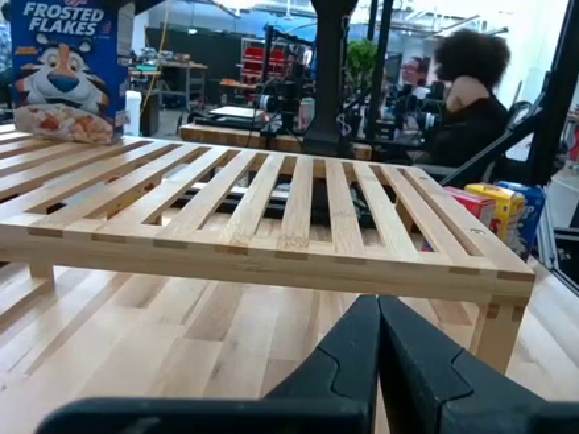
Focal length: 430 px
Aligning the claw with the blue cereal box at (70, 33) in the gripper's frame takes 9 inches left and 4 inches up.
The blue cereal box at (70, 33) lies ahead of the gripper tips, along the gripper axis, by 10 inches.
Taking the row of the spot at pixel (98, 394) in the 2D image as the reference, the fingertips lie above it.
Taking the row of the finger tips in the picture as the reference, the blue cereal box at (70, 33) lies above it.
